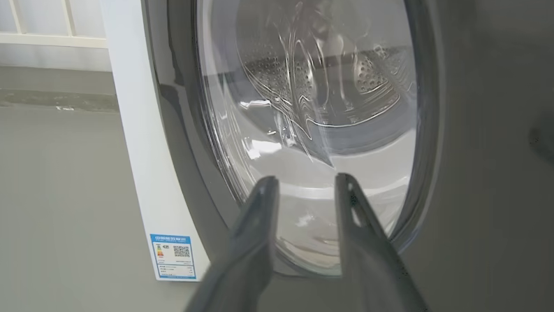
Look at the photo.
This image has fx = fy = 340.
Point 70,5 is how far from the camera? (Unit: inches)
47.3 in.

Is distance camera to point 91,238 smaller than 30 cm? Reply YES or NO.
NO.

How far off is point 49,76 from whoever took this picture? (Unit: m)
1.355 m.

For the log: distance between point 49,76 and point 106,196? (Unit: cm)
76.9 cm.

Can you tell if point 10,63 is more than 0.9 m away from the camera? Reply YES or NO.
YES.

